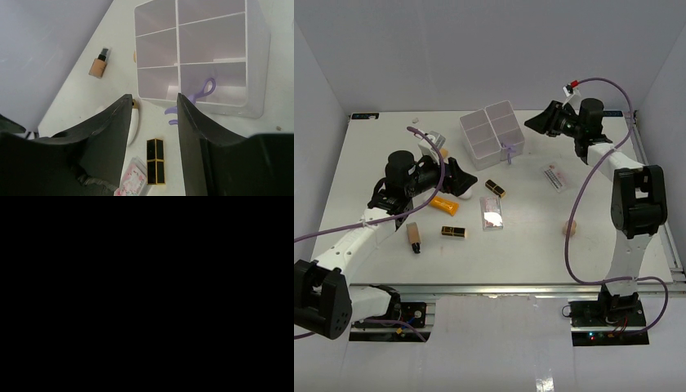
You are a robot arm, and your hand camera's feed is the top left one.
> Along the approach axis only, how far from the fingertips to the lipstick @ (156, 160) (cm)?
2.1 cm
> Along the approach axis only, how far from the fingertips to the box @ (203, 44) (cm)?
15.5 cm
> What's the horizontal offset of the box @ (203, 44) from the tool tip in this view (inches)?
right 2.7 in
